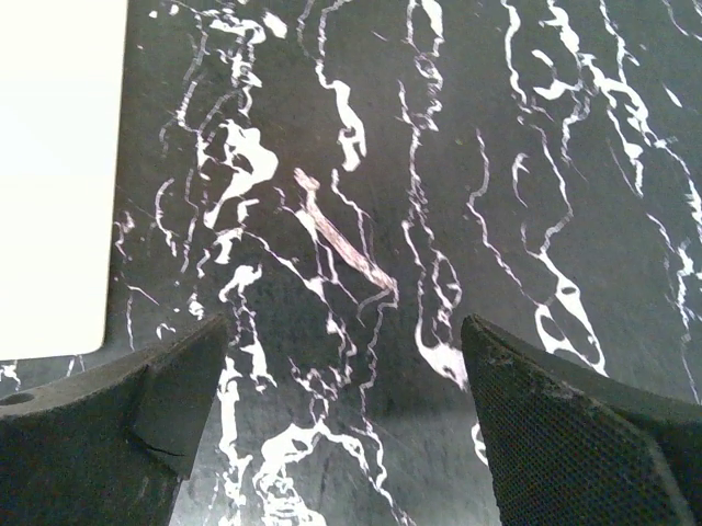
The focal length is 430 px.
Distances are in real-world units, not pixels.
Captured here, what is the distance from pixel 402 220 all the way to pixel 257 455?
0.406ft

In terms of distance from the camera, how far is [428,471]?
18.0 centimetres

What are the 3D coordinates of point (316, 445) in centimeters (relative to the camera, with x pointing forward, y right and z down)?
(18.3, -1.5, 7.6)

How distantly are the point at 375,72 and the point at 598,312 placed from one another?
0.163 metres

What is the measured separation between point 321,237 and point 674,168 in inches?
7.03

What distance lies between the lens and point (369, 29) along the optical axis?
235 millimetres

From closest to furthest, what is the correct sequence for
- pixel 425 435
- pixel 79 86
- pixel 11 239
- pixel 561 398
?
pixel 561 398, pixel 425 435, pixel 11 239, pixel 79 86

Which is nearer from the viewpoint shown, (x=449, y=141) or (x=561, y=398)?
(x=561, y=398)

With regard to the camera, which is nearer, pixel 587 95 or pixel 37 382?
pixel 37 382

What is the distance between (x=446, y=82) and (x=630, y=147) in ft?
0.323

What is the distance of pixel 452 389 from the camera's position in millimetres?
188

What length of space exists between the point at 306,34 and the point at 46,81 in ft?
0.465

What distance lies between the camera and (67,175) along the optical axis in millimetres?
212

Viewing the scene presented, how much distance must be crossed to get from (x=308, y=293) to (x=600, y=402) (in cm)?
14.2

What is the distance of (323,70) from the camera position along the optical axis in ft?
0.752

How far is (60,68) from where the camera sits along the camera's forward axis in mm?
230

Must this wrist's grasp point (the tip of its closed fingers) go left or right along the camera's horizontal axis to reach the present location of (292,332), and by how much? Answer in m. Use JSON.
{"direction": "left", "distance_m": 0.024}

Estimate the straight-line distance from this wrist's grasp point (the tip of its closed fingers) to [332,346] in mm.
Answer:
47

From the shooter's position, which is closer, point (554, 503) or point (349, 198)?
point (554, 503)

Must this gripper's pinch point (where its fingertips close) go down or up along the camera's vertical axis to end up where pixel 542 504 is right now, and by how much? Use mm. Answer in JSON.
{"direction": "down", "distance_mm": 30}

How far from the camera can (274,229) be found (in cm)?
20.8

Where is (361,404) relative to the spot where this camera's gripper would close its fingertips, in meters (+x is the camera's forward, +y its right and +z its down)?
(0.038, 0.007, 0.040)

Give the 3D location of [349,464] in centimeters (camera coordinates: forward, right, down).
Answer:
(18.1, -0.1, 8.3)

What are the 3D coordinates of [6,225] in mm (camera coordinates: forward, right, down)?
(207, -168, -21)

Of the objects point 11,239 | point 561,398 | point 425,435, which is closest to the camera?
point 561,398

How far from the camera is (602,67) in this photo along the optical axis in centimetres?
22.7

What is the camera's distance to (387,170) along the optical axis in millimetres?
214
